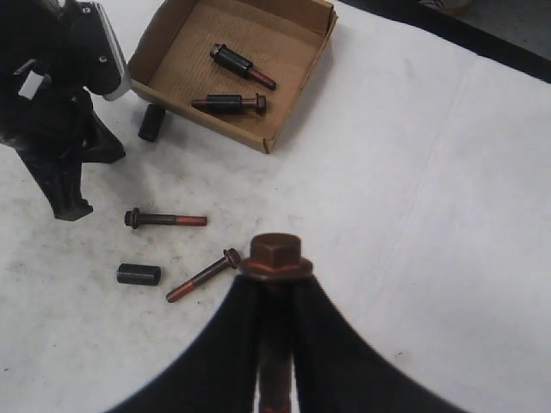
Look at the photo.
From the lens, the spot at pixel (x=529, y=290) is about 14.8 in away.
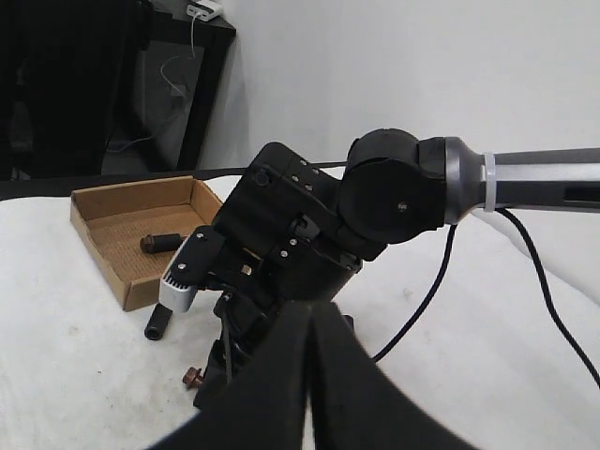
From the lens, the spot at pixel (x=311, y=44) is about 46.8 in away.
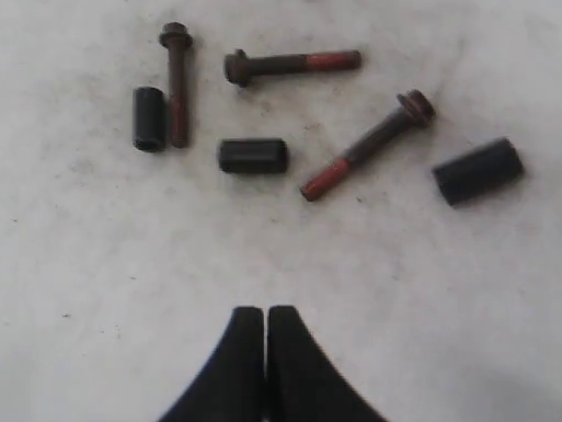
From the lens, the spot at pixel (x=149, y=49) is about 13.4 in away.
